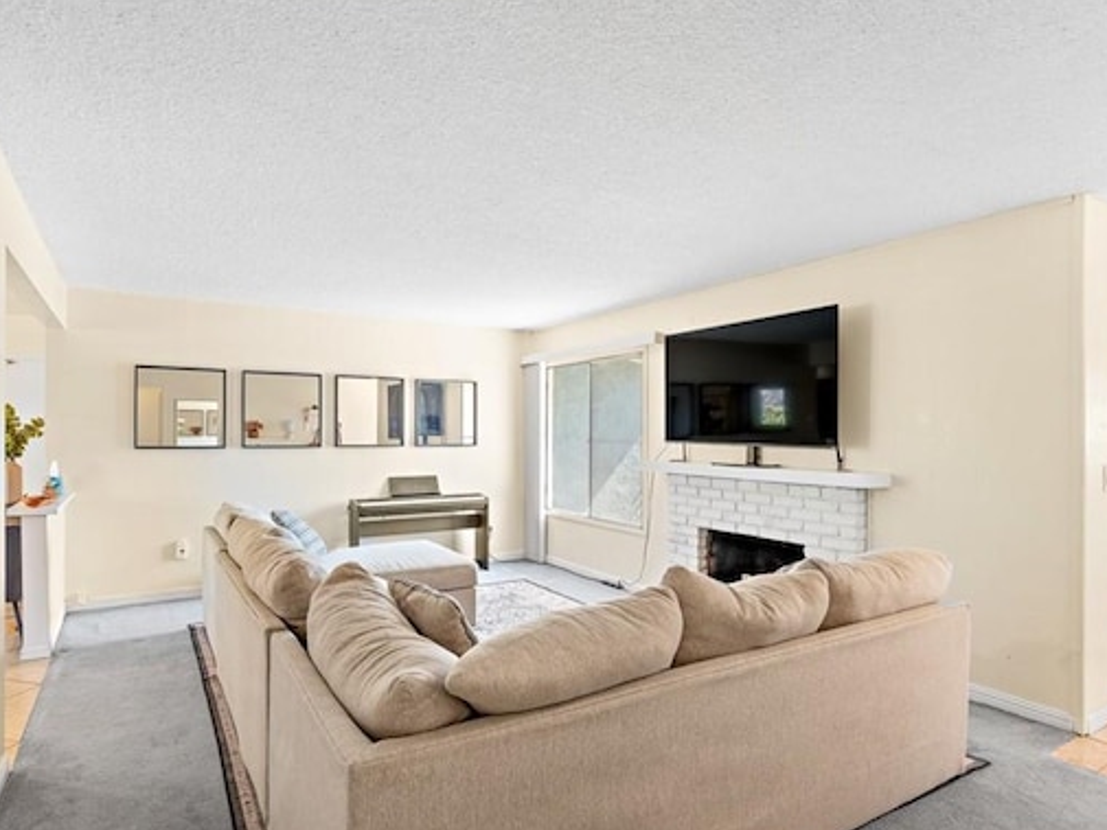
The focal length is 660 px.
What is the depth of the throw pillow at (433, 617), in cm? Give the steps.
Edge pixels: (389, 588), (478, 640)
True size ≈ 28.9 cm
Size in the image = √((478 - 389)² + (640 - 588)²) = 103 px
Depth = focal length · true size / size in the image = 660 · 28.9 / 103 = 185.2 cm
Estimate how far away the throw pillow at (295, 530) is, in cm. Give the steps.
Edge pixels: (274, 510), (324, 555)
True size ≈ 40.5 cm
Size in the image = √((324 - 274)² + (555 - 510)²) = 67 px
Depth = focal length · true size / size in the image = 660 · 40.5 / 67 = 399.0 cm
